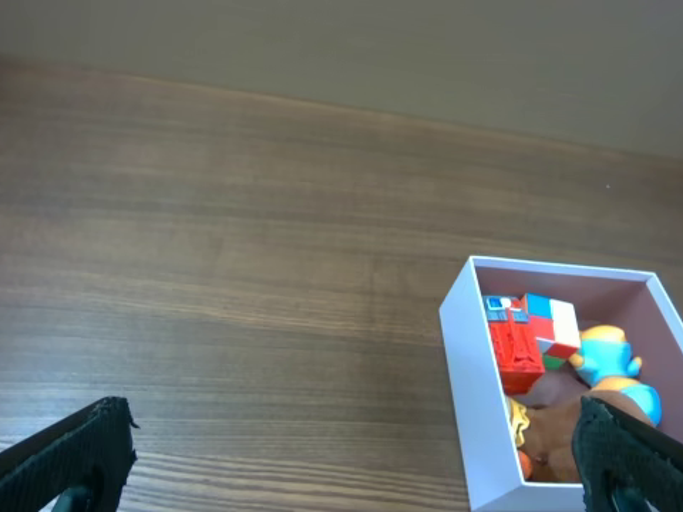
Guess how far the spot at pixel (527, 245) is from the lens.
About 55.5 centimeters
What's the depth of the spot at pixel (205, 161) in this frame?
About 56.6 centimeters
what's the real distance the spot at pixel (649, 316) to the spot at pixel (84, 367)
About 50.9 centimeters
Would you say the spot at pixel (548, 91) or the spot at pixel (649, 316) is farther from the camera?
The spot at pixel (548, 91)
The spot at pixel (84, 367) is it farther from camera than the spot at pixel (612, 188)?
No
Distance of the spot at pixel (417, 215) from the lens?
About 55.9 centimeters
